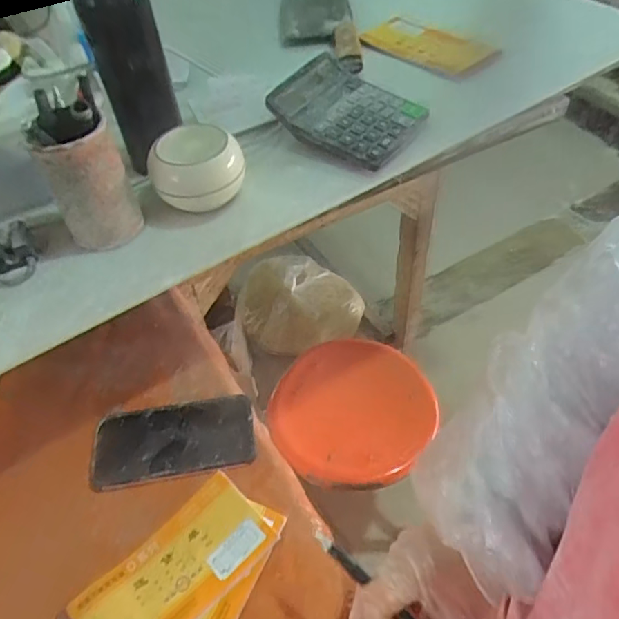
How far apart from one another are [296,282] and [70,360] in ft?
2.66

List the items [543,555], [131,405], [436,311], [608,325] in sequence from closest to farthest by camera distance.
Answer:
1. [608,325]
2. [543,555]
3. [131,405]
4. [436,311]

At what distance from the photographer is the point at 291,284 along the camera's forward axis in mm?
1395

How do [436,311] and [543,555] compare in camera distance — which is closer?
[543,555]

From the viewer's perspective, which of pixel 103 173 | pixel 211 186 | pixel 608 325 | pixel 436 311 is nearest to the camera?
pixel 608 325

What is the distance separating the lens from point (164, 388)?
0.60 m

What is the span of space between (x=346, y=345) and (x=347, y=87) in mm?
538

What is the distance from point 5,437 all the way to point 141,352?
16.6 cm

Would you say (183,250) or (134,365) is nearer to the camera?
(183,250)

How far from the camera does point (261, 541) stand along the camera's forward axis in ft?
1.53

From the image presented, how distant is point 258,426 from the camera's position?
0.56m

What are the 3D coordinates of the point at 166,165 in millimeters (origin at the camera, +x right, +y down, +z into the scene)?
(-131, -132, 493)

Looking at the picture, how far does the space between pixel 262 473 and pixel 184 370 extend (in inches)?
6.28

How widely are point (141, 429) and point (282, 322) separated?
0.83m

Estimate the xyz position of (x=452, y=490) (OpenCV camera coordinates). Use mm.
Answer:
(95, 121, 359)

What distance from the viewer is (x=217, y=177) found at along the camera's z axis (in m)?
0.51

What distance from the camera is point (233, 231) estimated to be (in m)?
0.53

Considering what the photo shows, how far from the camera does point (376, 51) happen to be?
30.76 inches

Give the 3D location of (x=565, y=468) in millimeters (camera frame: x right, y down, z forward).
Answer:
(155, 96, 326)

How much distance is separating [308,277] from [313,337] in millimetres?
159

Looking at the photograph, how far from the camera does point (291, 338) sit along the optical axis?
138.3cm

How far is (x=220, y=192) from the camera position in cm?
51.7
